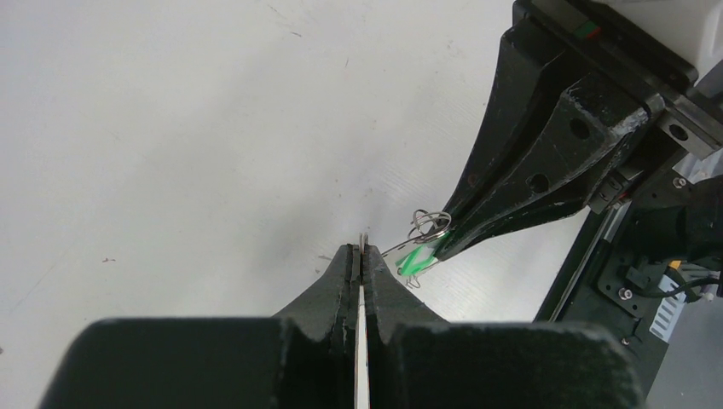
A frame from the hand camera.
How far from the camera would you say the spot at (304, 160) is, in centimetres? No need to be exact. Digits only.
41
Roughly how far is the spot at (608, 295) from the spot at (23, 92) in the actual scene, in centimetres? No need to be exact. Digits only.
68
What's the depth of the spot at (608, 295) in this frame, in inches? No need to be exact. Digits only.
17
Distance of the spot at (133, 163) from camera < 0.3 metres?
No.
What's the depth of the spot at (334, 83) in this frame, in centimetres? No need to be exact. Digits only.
43
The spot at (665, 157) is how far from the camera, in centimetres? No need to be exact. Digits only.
14
